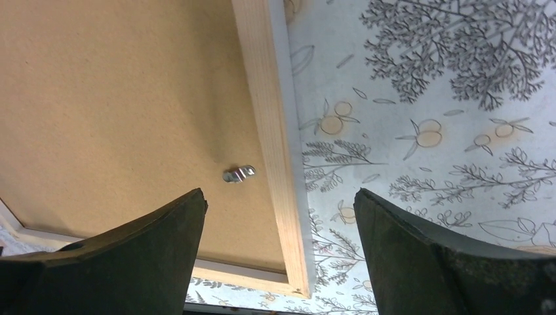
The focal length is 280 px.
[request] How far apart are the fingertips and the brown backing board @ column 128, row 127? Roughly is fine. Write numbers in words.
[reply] one hundred ten millimetres
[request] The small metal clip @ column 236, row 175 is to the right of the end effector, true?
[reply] no
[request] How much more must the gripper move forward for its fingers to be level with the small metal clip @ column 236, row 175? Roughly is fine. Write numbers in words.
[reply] twenty-two millimetres
